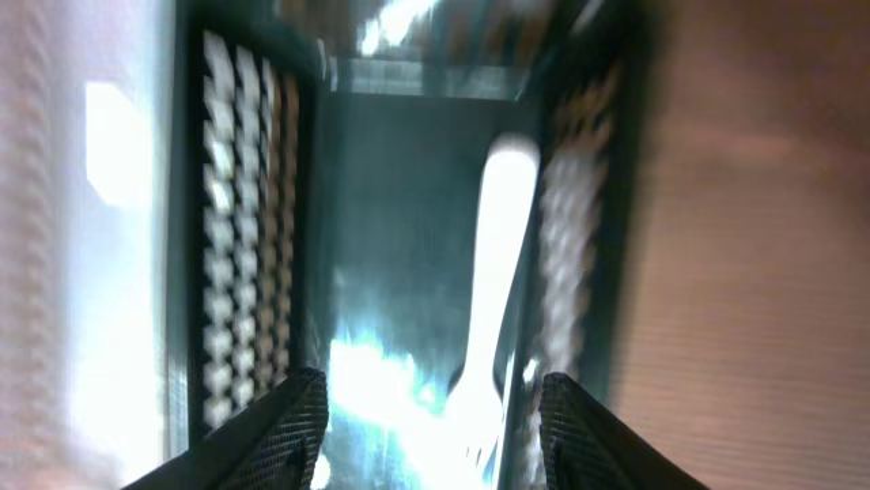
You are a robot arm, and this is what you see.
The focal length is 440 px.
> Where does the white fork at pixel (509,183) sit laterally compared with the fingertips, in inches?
1.3 inches to the right
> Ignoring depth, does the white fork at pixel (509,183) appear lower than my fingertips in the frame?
no
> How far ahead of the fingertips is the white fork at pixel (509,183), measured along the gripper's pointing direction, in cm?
11.9 centimeters
